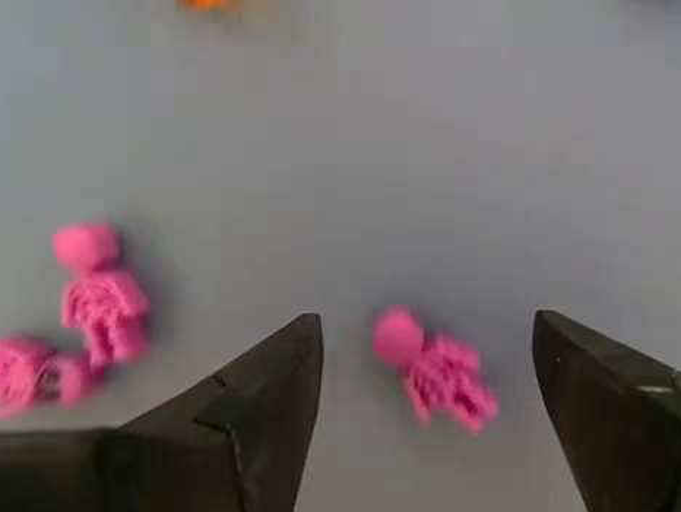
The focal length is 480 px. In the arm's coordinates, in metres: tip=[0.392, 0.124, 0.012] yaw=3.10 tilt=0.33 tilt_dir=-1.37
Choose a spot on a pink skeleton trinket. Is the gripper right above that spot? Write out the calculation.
Pink skeleton trinket: at (431, 370)
Where the gripper would land: (427, 341)
Error right in the picture ≈ 0.001 m
Error up in the picture ≈ -0.007 m
Picture right, in the arm's axes = (cos(yaw), sin(yaw)) = (cos(3.10), sin(3.10)) = (-0.999, 0.042)
Picture up, in the arm's axes = (-sin(yaw), cos(yaw)) = (-0.042, -0.999)
Move = error right * picture right + error up * picture up = 0.001 * (-0.999, 0.042) + (-0.007) * (-0.042, -0.999) = (-0.001, 0.007) m
Target = tip + move = (0.392, 0.124) + (-0.001, 0.007) = (0.391, 0.131) m
Length of the move = sqrt((-0.001)^2 + 0.007^2) = 0.007 m
Lined up (within 0.02 m)? 0.007 < 0.02, so yes
